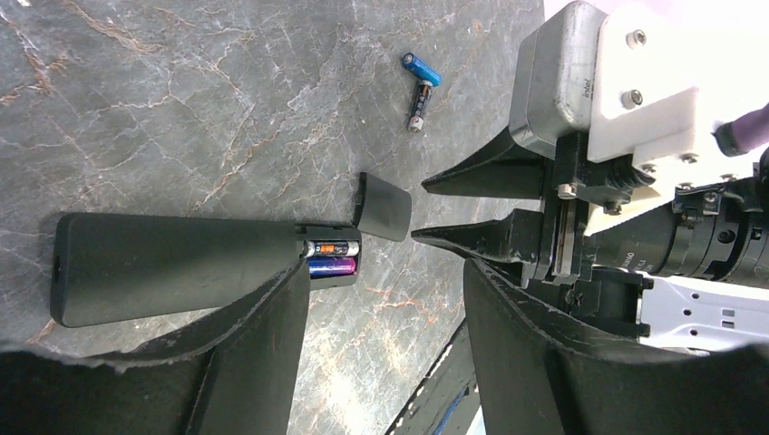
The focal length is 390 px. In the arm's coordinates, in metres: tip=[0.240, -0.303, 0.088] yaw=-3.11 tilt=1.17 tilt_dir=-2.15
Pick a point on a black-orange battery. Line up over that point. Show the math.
Black-orange battery: at (345, 248)
Spot straight below the gripper: (274, 255)
Offset right in the picture ≈ 0.053 m
Offset up in the picture ≈ -0.002 m
Picture right, in the arm's axes = (cos(yaw), sin(yaw)) = (cos(-3.11), sin(-3.11)) = (-1.000, -0.032)
Picture up, in the arm's axes = (-sin(yaw), cos(yaw)) = (0.032, -1.000)
Move = offset right × picture right + offset up × picture up = 0.053 × (-1.000, -0.032) + (-0.002) × (0.032, -1.000) = (-0.053, 0.000) m
Goal = tip + move = (0.240, -0.303) + (-0.053, 0.000) = (0.187, -0.303) m
Length of the move = √((-0.053)² + 0.000²) = 0.053 m
Lined up before moving (within 0.02 m)? 0.053 ≥ 0.02, so no
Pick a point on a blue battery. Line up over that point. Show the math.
Blue battery: at (412, 62)
Spot straight below the gripper: (274, 255)
Offset right in the picture ≈ 0.122 m
Offset up in the picture ≈ 0.127 m
Picture right, in the arm's axes = (cos(yaw), sin(yaw)) = (cos(-3.11), sin(-3.11)) = (-1.000, -0.032)
Picture up, in the arm's axes = (-sin(yaw), cos(yaw)) = (0.032, -1.000)
Move = offset right × picture right + offset up × picture up = 0.122 × (-1.000, -0.032) + 0.127 × (0.032, -1.000) = (-0.118, -0.131) m
Goal = tip + move = (0.240, -0.303) + (-0.118, -0.131) = (0.122, -0.434) m
Length of the move = √((-0.118)² + (-0.131)²) = 0.176 m
Lined up before moving (within 0.02 m)? 0.176 ≥ 0.02, so no
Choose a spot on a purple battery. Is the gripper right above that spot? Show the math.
Purple battery: at (326, 266)
Spot straight below the gripper: (274, 255)
Offset right in the picture ≈ 0.038 m
Offset up in the picture ≈ -0.010 m
Picture right, in the arm's axes = (cos(yaw), sin(yaw)) = (cos(-3.11), sin(-3.11)) = (-1.000, -0.032)
Picture up, in the arm's axes = (-sin(yaw), cos(yaw)) = (0.032, -1.000)
Move = offset right × picture right + offset up × picture up = 0.038 × (-1.000, -0.032) + (-0.010) × (0.032, -1.000) = (-0.038, 0.009) m
Goal = tip + move = (0.240, -0.303) + (-0.038, 0.009) = (0.202, -0.294) m
Length of the move = √((-0.038)² + 0.009²) = 0.039 m
Lined up (within 0.02 m)? 0.039 ≥ 0.02, so no
